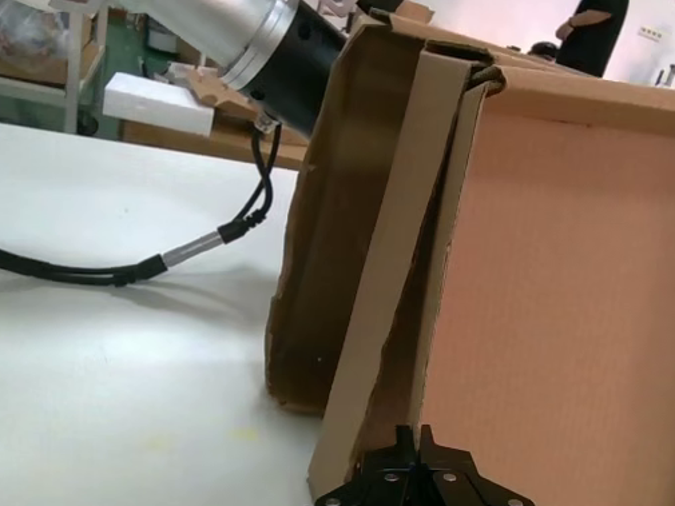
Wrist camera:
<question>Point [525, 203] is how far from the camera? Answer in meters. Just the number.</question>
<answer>0.207</answer>
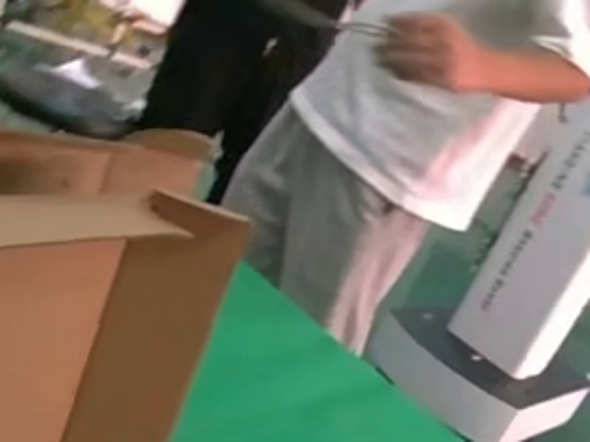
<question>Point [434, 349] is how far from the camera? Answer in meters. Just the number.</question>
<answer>2.370</answer>
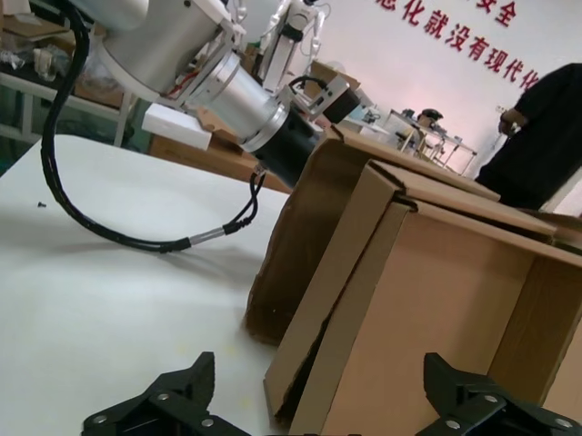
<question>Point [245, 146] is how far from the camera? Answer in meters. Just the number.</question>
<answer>0.405</answer>
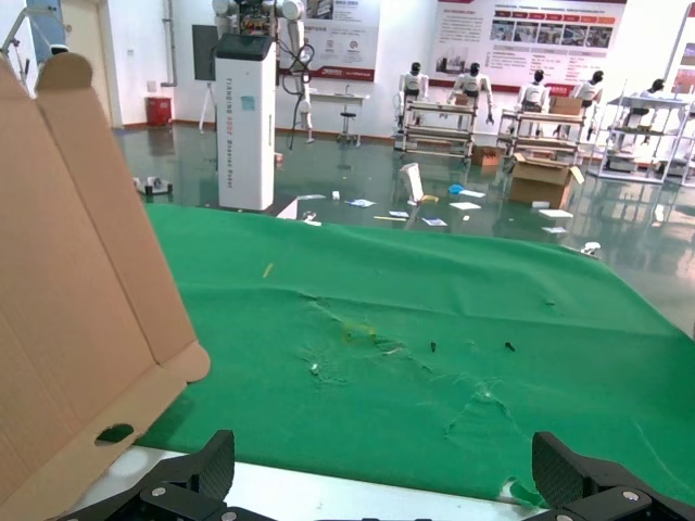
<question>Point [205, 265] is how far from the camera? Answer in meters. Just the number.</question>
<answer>0.619</answer>
